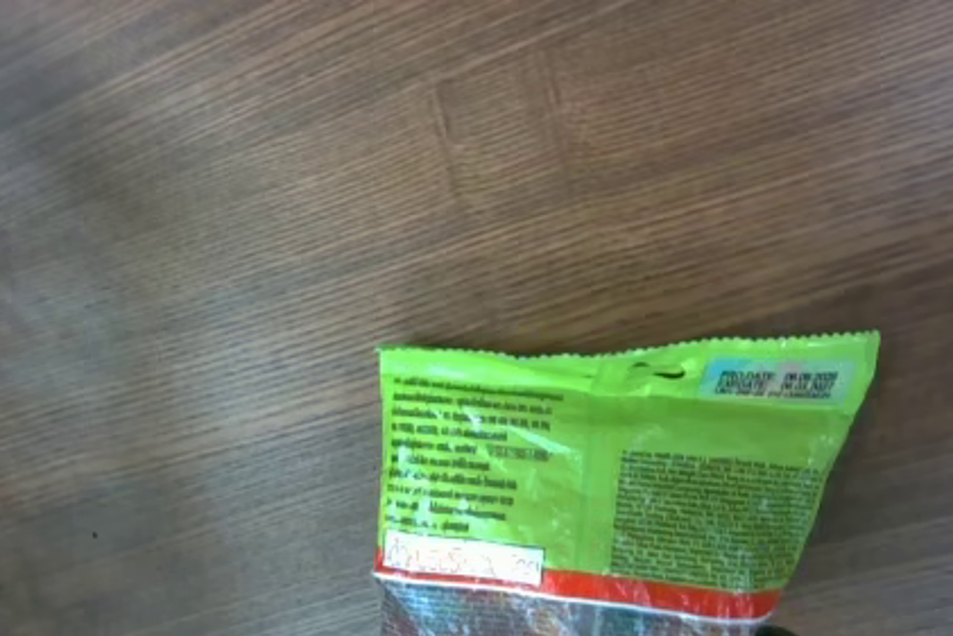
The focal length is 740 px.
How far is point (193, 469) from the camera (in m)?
0.27
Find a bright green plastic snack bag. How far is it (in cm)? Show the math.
Location: (603, 478)
Edges: (379, 552), (788, 578)
Size in pixels = sqrt((788 - 379)^2 + (578 - 552)^2) = 410 px
Physical size ≈ 12.4 cm
Distance from the camera = focal length * physical size / size in pixels = 740 * 12.4 / 410 = 22.4 cm
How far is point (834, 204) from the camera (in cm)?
22.8
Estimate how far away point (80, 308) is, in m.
0.27
